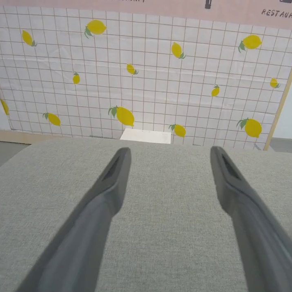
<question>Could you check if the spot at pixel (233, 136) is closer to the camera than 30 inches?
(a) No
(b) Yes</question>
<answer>a</answer>
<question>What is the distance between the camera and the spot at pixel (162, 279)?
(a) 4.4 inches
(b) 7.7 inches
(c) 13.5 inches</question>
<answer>b</answer>
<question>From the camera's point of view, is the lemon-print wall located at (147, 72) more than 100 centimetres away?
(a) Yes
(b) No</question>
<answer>b</answer>
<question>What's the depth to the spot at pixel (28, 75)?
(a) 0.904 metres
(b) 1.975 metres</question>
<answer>a</answer>
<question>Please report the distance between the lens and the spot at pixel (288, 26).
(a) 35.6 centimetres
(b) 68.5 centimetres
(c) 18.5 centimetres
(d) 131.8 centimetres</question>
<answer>b</answer>
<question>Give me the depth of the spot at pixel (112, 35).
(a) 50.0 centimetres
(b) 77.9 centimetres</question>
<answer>b</answer>
